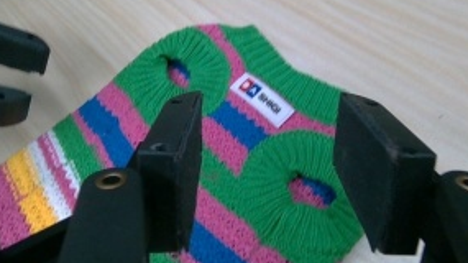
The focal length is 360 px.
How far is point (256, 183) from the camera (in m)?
0.174
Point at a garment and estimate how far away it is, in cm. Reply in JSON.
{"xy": [276, 227], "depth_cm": 16.1}
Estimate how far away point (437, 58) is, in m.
0.206
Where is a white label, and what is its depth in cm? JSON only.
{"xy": [248, 86], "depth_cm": 20.1}
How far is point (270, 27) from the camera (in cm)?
23.6
